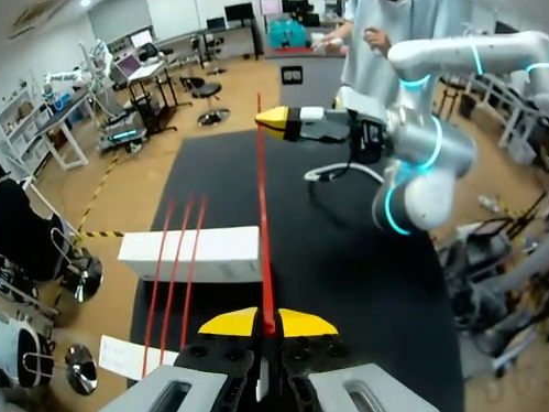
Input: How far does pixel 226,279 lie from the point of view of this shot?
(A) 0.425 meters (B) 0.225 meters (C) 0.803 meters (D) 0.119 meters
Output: A
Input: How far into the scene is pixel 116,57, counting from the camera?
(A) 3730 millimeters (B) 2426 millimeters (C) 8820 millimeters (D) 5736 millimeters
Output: A
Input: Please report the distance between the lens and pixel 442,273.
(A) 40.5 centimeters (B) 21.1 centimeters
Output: A
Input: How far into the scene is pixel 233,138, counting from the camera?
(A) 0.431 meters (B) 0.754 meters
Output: B
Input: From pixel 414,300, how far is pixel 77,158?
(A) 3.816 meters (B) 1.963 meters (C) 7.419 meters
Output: A
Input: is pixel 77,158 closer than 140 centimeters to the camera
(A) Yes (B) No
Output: B
